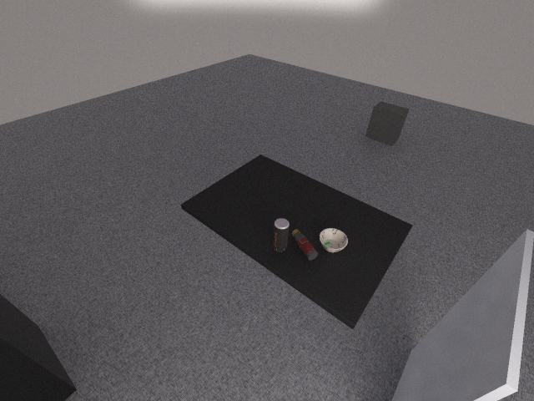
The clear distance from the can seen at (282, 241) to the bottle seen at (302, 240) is 34mm.
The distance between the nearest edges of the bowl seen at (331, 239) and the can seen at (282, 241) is 121mm.
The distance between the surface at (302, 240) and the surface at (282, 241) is 86mm.
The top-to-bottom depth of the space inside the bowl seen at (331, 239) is 39mm.
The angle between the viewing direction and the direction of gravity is 49°.
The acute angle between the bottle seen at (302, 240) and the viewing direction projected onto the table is 27°.
